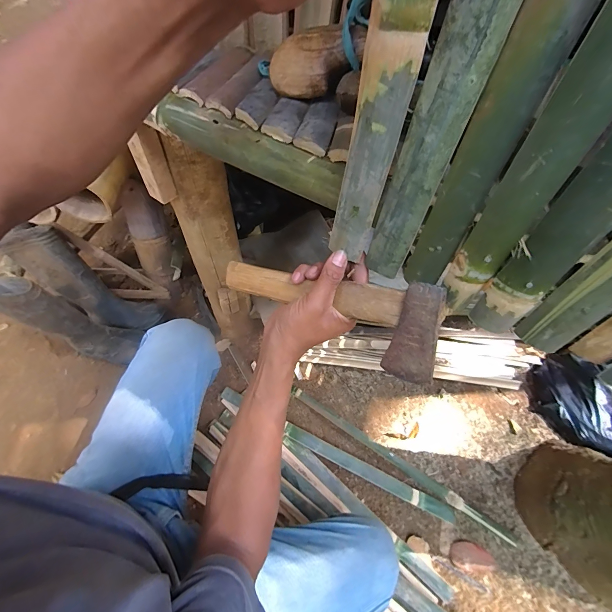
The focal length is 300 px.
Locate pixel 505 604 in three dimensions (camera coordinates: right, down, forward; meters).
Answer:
(0.434, 0.649, 0.663)

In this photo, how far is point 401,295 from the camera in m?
0.28

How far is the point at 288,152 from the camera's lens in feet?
0.96

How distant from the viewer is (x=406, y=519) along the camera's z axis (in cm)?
73.8

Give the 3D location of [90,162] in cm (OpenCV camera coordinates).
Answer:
(-15.6, -10.3, 21.8)

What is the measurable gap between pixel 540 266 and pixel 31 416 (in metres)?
1.16

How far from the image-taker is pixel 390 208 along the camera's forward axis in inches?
10.04

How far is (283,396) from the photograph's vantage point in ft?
1.06

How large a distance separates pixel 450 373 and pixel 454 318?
216 mm

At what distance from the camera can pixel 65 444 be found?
0.79 m

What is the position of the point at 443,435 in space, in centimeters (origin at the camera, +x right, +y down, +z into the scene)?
(37.8, 35.5, 83.9)

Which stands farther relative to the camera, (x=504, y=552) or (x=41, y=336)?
(x=41, y=336)

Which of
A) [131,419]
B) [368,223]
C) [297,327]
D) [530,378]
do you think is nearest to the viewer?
[368,223]

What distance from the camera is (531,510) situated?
2.348 feet

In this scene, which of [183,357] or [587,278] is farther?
[183,357]

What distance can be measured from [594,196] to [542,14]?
9.9 centimetres

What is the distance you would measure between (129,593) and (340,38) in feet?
1.66

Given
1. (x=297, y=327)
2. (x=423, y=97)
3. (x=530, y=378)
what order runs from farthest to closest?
(x=530, y=378) → (x=297, y=327) → (x=423, y=97)

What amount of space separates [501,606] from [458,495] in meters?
0.21

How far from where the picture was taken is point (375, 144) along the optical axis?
22.5cm

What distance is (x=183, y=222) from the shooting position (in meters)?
0.59

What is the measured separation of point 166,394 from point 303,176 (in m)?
0.42
